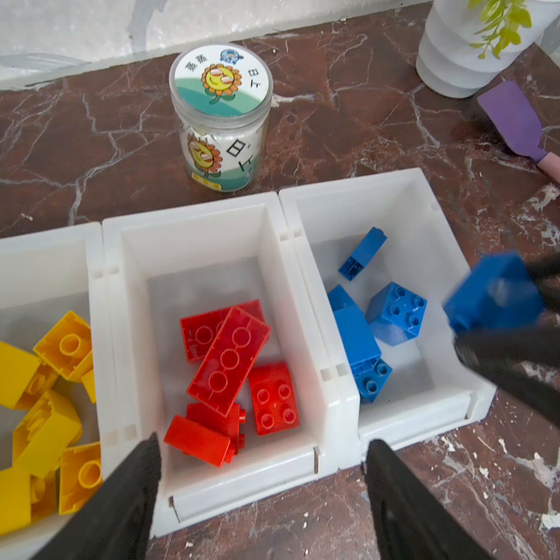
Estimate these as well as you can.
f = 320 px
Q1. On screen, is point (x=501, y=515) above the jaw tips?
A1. No.

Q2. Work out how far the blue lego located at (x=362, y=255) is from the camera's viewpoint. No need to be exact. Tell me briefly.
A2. That's 27 centimeters.

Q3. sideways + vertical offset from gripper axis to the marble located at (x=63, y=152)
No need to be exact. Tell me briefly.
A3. Move the gripper 20 centimeters left and 5 centimeters up.

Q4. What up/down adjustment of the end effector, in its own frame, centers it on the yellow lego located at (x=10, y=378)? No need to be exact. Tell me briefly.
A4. The gripper should go 6 centimeters down.

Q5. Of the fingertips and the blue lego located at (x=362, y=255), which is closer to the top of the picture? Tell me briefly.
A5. The blue lego located at (x=362, y=255) is closer to the top edge than the fingertips.

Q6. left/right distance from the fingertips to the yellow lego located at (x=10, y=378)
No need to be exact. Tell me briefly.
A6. Just about 17 centimeters left.

